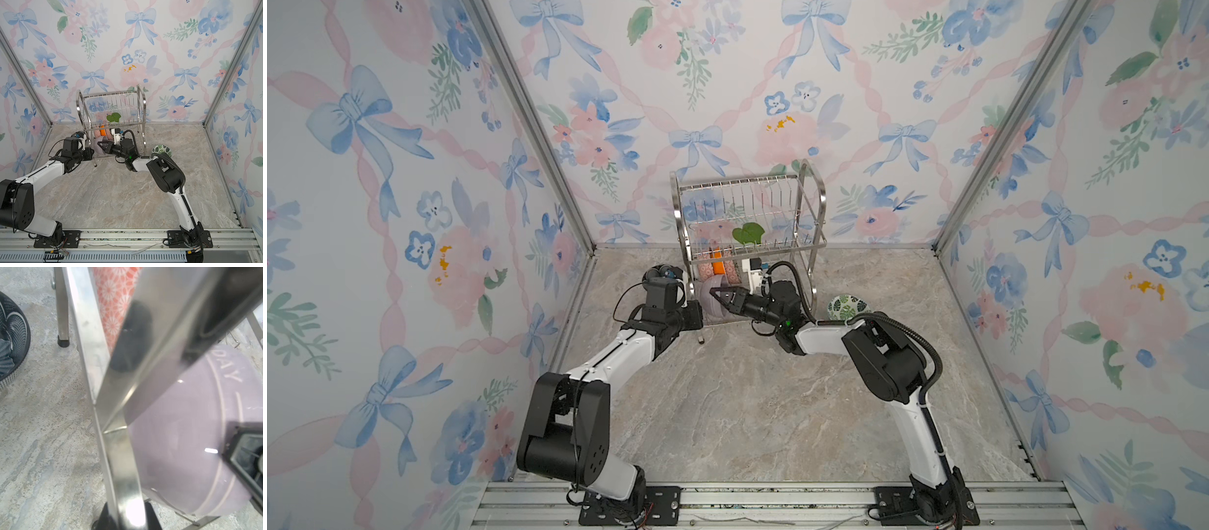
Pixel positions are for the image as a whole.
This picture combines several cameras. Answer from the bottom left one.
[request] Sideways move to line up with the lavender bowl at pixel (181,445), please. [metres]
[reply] right 0.025
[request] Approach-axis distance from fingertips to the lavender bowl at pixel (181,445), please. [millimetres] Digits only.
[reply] 6
